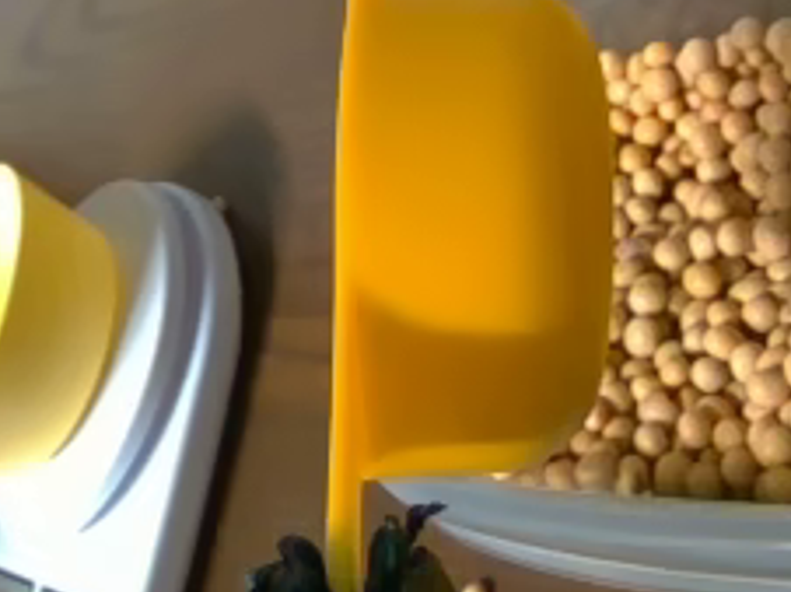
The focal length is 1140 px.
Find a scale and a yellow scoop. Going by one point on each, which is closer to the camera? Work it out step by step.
Scale: at (85, 537), depth ≈ 40.4 cm
Yellow scoop: at (474, 106), depth ≈ 10.7 cm
Comparison: 10.7 < 40.4
Closer: yellow scoop
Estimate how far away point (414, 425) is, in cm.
10.1
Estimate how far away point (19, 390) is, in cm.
37.6
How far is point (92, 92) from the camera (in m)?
0.621
